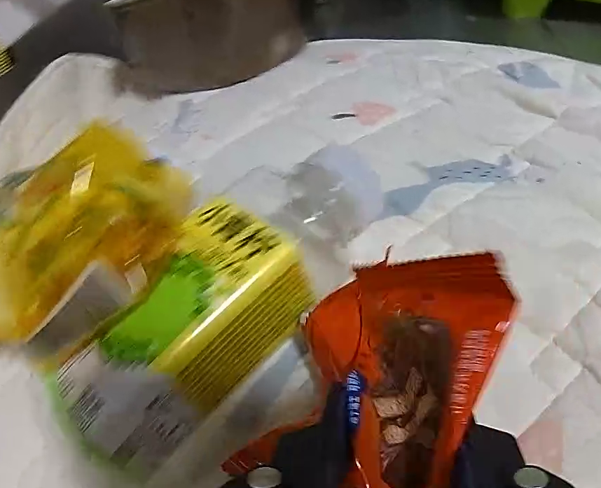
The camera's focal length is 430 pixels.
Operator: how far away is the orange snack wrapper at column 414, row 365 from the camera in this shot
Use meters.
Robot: 0.106
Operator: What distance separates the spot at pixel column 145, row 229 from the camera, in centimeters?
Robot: 13.7
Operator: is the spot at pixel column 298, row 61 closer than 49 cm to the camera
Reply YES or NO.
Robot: YES.
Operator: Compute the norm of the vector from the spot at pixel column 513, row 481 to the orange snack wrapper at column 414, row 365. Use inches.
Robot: 1.7
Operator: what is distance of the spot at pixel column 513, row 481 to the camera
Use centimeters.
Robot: 6.6
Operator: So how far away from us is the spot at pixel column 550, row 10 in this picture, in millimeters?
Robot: 364
